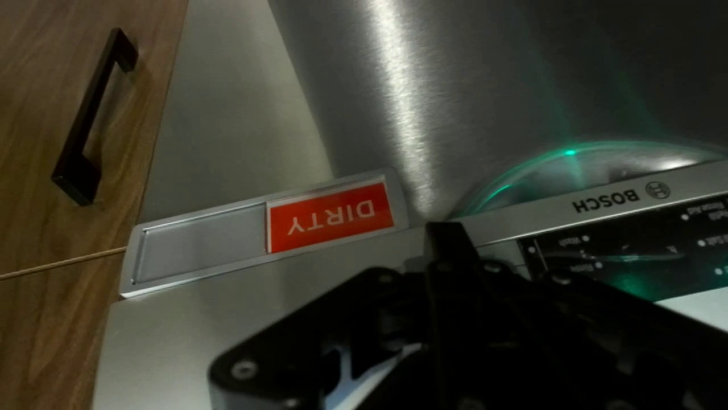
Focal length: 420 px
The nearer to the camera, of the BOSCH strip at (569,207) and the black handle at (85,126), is the BOSCH strip.
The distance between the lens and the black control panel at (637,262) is 20.7 centimetres.
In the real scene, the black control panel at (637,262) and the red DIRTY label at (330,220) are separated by 16.5 centimetres, point to point.
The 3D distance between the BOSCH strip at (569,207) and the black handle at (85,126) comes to 37.3 centimetres.
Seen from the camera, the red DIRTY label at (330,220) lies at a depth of 25.5 centimetres.
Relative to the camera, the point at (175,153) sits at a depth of 32.0 centimetres.
